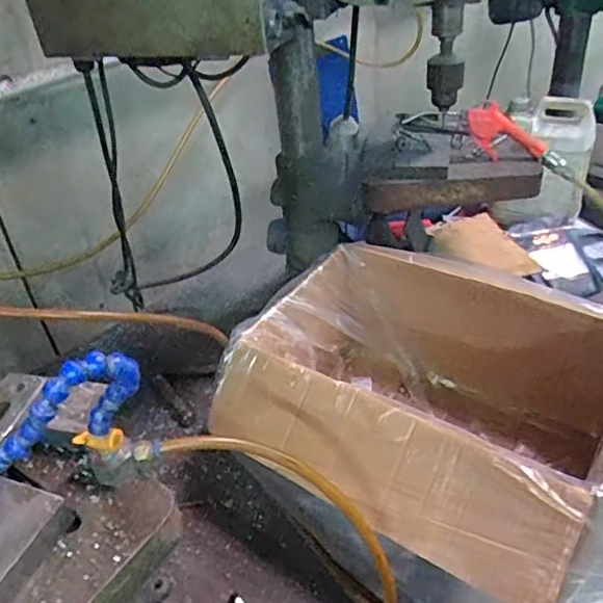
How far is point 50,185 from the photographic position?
45.61 inches

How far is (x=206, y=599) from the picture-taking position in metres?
0.702

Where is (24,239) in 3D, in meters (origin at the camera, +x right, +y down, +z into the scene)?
(-0.538, -0.120, 1.146)

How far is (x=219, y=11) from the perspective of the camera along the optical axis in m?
0.642

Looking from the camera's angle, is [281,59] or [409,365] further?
[409,365]

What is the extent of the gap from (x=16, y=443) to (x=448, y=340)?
0.658m

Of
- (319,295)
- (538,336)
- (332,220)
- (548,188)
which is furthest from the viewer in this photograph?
(548,188)

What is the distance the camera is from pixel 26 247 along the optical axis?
1.155m

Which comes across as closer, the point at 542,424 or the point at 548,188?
the point at 542,424

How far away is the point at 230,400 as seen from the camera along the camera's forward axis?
73.0 cm

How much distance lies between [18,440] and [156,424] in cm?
61.2

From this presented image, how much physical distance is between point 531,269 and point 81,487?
829 mm

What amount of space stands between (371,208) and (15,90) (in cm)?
65.2

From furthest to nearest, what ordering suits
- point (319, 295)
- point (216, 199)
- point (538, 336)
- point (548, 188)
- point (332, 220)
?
point (216, 199) > point (548, 188) > point (332, 220) > point (319, 295) > point (538, 336)

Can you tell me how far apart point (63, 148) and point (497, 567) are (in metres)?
1.030

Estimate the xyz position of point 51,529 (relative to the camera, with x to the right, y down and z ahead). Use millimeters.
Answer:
(-176, 161, 417)

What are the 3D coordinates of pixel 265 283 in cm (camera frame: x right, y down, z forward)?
(-7.6, -3.9, 125.3)

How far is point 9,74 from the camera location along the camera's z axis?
3.313 ft

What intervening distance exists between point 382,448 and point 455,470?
0.264 ft

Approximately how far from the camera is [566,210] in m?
1.214

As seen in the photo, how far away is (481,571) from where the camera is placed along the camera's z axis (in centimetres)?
55.4

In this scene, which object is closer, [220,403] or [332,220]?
[220,403]

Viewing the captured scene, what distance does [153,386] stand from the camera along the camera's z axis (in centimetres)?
97.5
